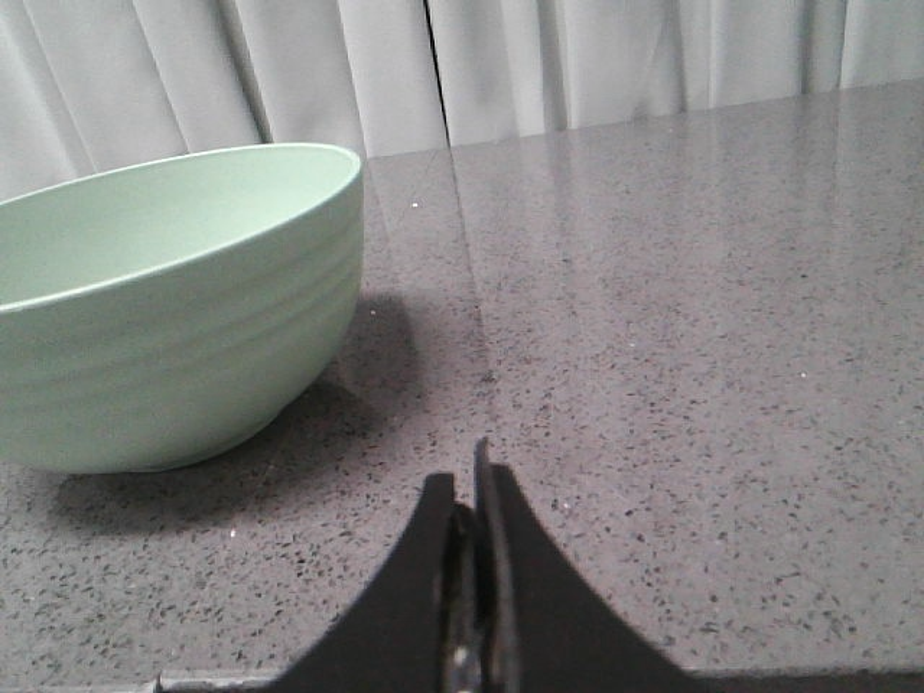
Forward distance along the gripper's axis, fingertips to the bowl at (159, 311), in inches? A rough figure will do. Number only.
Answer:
4
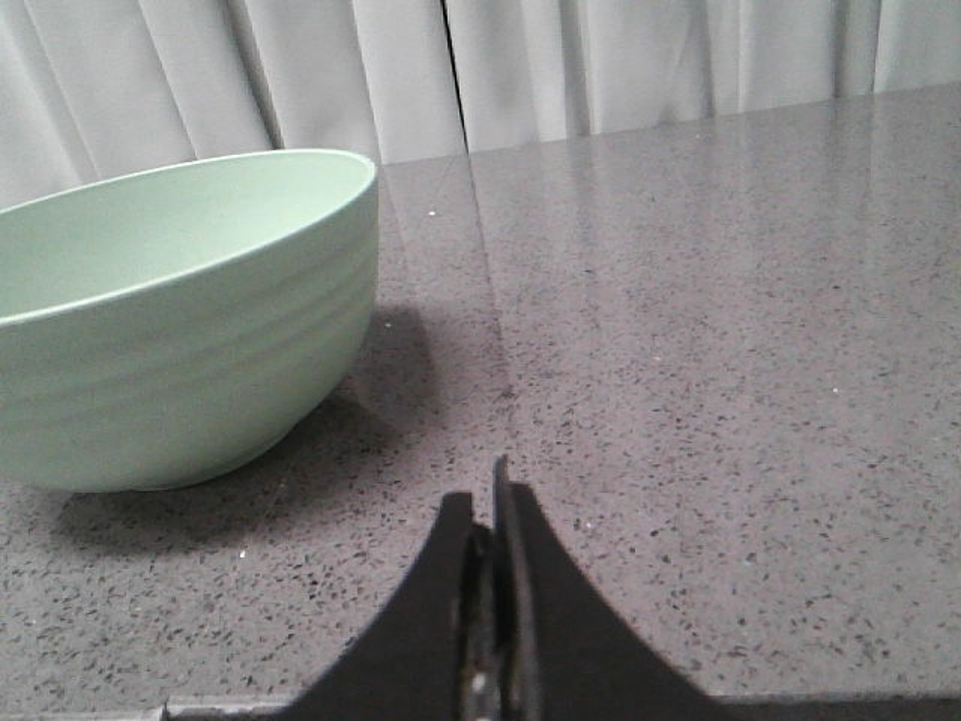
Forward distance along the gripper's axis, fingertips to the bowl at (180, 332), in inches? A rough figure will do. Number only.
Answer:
4
